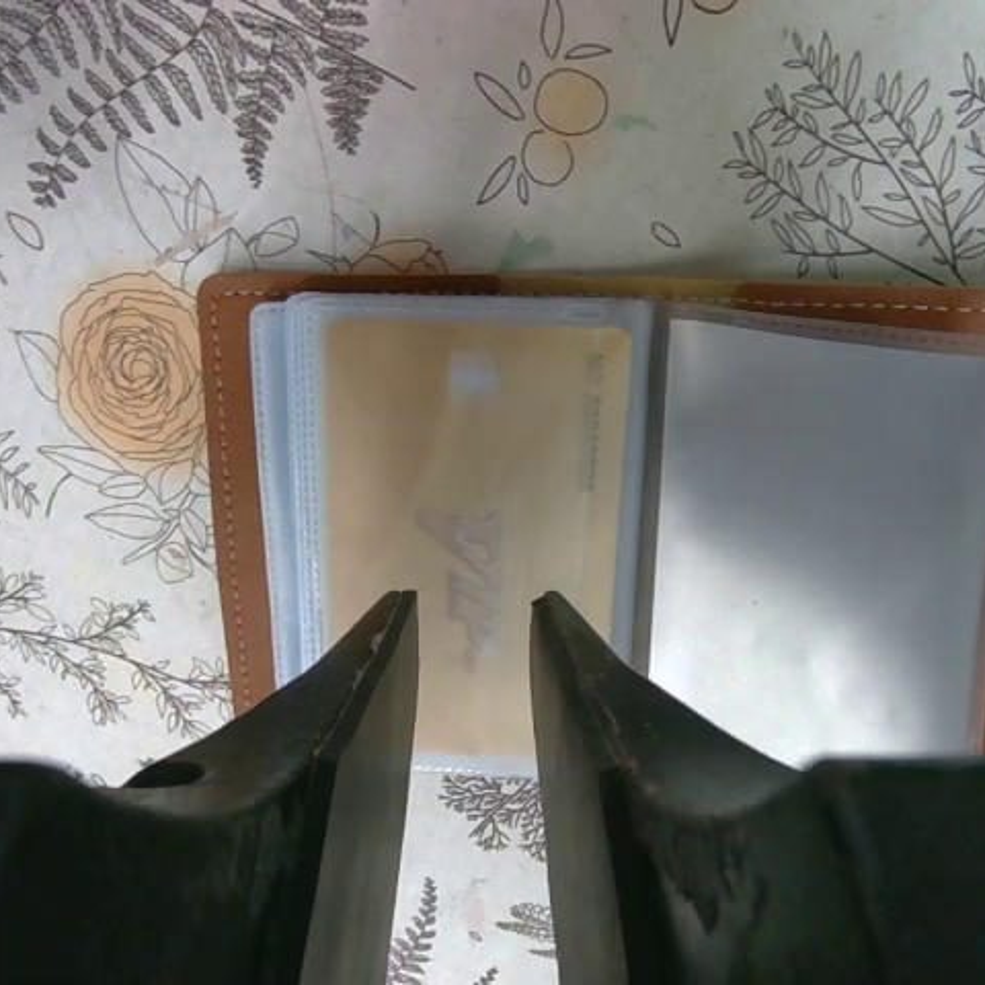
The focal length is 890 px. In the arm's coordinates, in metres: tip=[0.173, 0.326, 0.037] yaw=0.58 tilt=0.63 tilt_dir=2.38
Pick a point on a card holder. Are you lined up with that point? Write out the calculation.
Card holder: at (680, 319)
Spot straight below the gripper: (490, 572)
Gap right in the image ≈ 0.033 m
Gap up in the image ≈ 0.047 m
Image right, in the arm's axes = (cos(yaw), sin(yaw)) = (cos(0.58), sin(0.58)) = (0.836, 0.548)
Image up, in the arm's axes = (-sin(yaw), cos(yaw)) = (-0.548, 0.836)
Move = gap right × image right + gap up × image up = 0.033 × (0.836, 0.548) + 0.047 × (-0.548, 0.836) = (0.002, 0.057) m
Target = tip + move = (0.173, 0.326) + (0.002, 0.057) = (0.175, 0.383) m
Length of the move = √(0.002² + 0.057²) = 0.057 m
Lined up (within 0.02 m)? 0.057 ≥ 0.02, so no
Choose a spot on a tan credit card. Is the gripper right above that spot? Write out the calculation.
Tan credit card: at (470, 483)
Spot straight below the gripper: (490, 572)
Gap right in the image ≈ -0.003 m
Gap up in the image ≈ 0.017 m
Image right, in the arm's axes = (cos(yaw), sin(yaw)) = (cos(0.58), sin(0.58)) = (0.836, 0.548)
Image up, in the arm's axes = (-sin(yaw), cos(yaw)) = (-0.548, 0.836)
Move = gap right × image right + gap up × image up = -0.003 × (0.836, 0.548) + 0.017 × (-0.548, 0.836) = (-0.012, 0.013) m
Target = tip + move = (0.173, 0.326) + (-0.012, 0.013) = (0.161, 0.339) m
Length of the move = √((-0.012)² + 0.013²) = 0.018 m
Lined up (within 0.02 m)? 0.018 < 0.02, so yes
